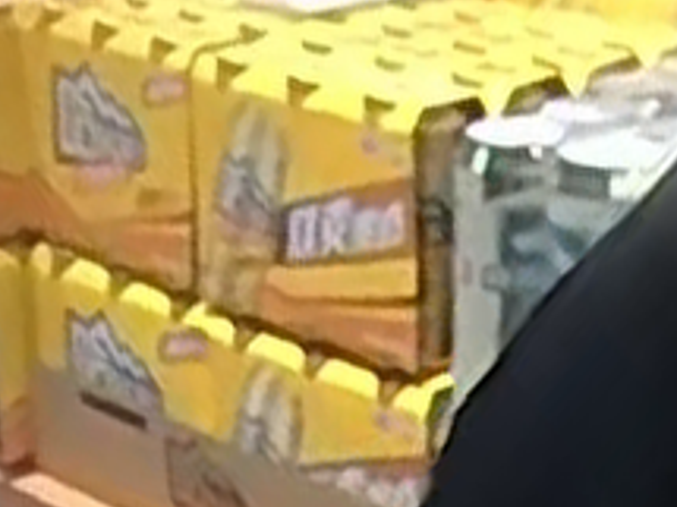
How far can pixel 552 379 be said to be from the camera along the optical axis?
323 millimetres

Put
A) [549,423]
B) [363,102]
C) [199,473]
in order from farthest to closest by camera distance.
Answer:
[199,473]
[363,102]
[549,423]

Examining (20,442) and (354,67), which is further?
(20,442)

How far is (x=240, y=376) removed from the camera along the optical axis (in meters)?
1.27

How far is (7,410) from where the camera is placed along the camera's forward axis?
1.43 metres

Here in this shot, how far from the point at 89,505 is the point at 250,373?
7.41 inches

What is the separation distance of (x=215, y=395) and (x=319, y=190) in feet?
0.57

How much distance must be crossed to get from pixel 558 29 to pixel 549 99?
0.13 m

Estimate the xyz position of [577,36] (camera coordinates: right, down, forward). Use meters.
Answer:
(0.141, -0.128, 1.260)

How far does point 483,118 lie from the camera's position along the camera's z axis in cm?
111.6

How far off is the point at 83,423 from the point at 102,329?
72 millimetres

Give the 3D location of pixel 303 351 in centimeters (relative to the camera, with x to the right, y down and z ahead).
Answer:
(-1.9, 5.5, 121.5)

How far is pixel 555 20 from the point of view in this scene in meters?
1.28

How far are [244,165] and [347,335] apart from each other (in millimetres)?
114

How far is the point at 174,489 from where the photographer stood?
52.35 inches

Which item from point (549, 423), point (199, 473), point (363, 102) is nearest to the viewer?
point (549, 423)

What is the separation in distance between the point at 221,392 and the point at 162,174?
13.3 centimetres

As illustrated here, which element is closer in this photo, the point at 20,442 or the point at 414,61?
the point at 414,61

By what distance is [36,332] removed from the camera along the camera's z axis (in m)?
1.39

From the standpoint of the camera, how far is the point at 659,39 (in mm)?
1234

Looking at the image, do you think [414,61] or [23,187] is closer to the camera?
[414,61]

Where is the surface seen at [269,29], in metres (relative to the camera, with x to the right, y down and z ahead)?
(-0.041, -0.132, 1.274)

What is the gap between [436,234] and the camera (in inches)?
44.79
